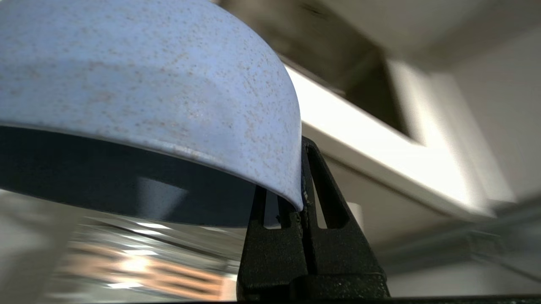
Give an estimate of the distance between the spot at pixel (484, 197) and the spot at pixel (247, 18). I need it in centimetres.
72.5 cm
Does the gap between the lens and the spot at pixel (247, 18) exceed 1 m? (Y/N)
N
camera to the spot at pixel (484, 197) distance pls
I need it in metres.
0.586 m
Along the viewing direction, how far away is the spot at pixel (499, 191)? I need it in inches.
22.5 in
